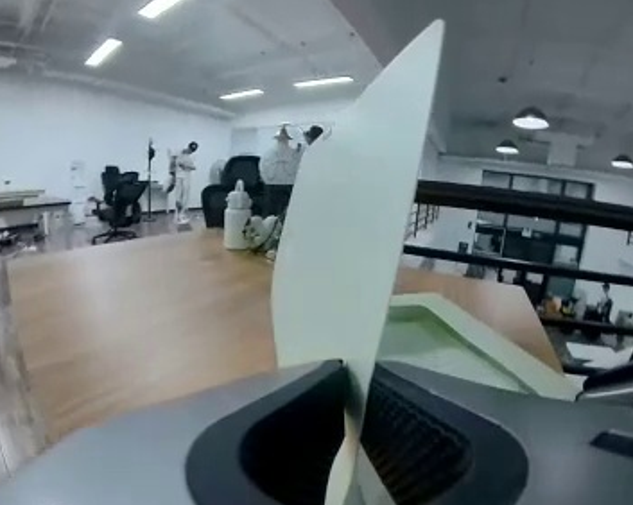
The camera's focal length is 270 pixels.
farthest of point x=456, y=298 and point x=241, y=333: point x=456, y=298
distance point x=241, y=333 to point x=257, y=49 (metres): 5.65
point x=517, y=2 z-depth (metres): 1.91
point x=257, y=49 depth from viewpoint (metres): 4.32
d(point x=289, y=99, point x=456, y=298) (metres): 6.37
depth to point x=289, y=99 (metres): 5.70
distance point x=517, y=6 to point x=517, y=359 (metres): 4.18
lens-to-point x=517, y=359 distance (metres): 0.25
